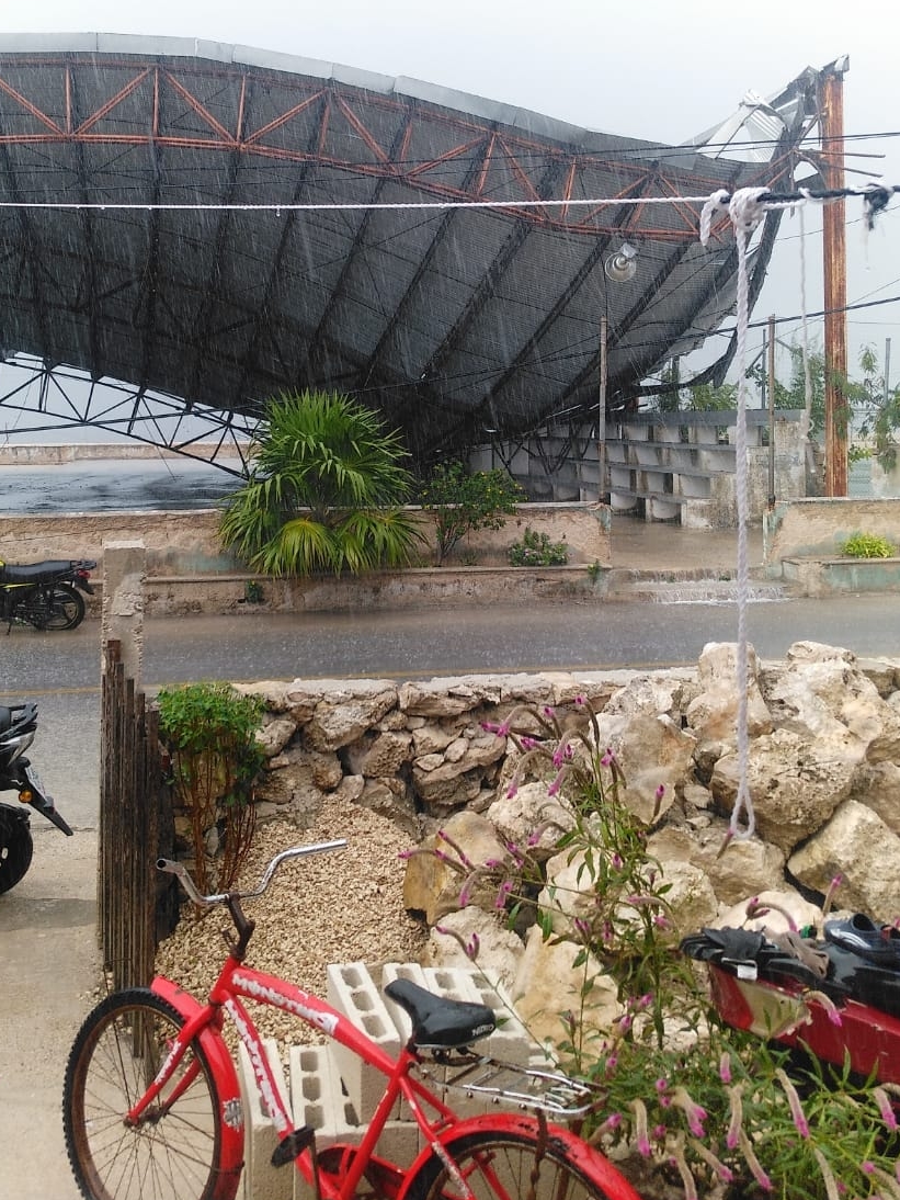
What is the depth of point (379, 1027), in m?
2.77
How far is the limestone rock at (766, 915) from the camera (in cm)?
353.1
